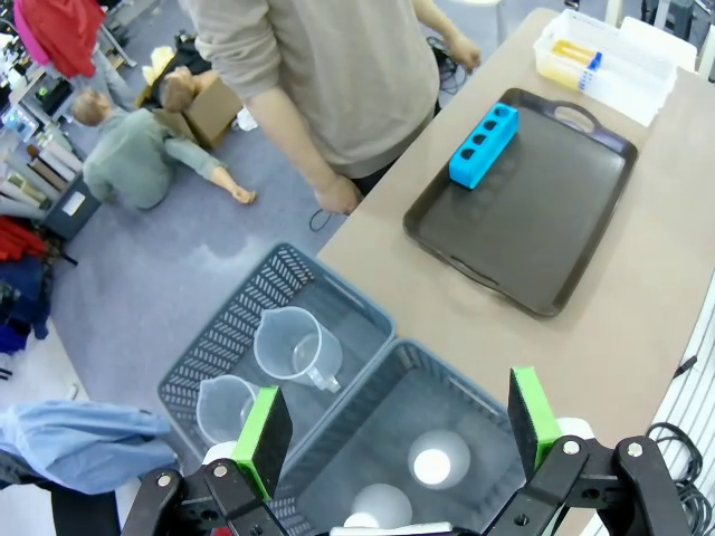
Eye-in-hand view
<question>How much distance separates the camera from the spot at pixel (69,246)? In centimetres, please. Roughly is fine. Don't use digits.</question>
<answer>two hundred thirty-two centimetres</answer>
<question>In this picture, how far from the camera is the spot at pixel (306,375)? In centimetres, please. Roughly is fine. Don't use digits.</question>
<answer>fifty-one centimetres</answer>
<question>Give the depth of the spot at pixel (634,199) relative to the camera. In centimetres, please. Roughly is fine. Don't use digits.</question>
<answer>fifty-nine centimetres</answer>
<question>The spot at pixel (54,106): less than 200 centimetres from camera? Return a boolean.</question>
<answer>false</answer>
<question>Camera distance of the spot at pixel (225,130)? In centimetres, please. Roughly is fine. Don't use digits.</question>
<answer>two hundred twenty-six centimetres</answer>
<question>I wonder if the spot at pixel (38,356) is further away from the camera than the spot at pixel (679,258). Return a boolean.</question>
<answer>true</answer>
